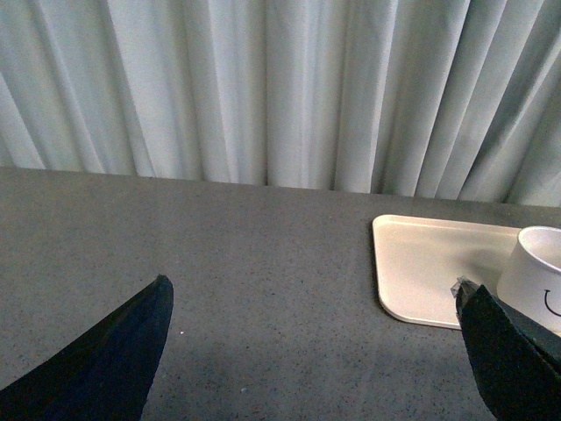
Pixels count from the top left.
(1) Please report the distance between the lens and the surface at (x=65, y=76). Tell me briefly.
Solution: 23.4 inches or so.
(2) Work out how far the surface at (x=299, y=316) is from the camera's viewpoint. Answer in a sentence.
Solution: The camera is 15.8 inches from the surface at (x=299, y=316).
(3) what's the real distance the surface at (x=65, y=76) to the surface at (x=405, y=312)
Tell me briefly.
Solution: About 25.6 inches.
(4) Tell me which of the surface at (x=379, y=335) and the surface at (x=185, y=56) is more distant from the lens. Answer in a sentence.
Solution: The surface at (x=185, y=56) is deeper.
(5) Which object has the greater depth, the surface at (x=131, y=358) or the surface at (x=405, y=312)? Answer in a sentence.
Solution: The surface at (x=405, y=312) is further away.
(6) At what distance from the camera does the surface at (x=502, y=370) appear? Answer in a sentence.
Solution: I'd estimate 3.1 inches.
(7) Tell me the distance between the surface at (x=502, y=370) and the surface at (x=299, y=316). Answer in a sentence.
Solution: I'd say 13.1 inches.
